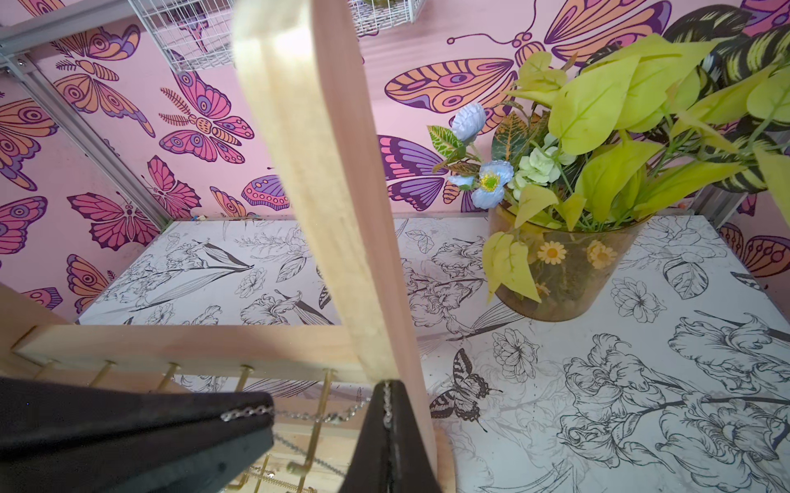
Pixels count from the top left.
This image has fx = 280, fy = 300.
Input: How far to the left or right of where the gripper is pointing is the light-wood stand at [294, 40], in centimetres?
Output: left 1.3 centimetres
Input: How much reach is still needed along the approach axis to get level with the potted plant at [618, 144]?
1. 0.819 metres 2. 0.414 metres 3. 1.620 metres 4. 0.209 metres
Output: 4. 0.209 metres
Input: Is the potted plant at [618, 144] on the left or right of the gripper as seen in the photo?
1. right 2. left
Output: 1. right
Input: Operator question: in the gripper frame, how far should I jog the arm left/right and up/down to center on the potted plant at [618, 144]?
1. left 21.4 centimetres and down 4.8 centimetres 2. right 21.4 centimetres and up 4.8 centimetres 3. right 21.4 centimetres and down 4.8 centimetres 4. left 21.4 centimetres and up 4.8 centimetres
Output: 2. right 21.4 centimetres and up 4.8 centimetres
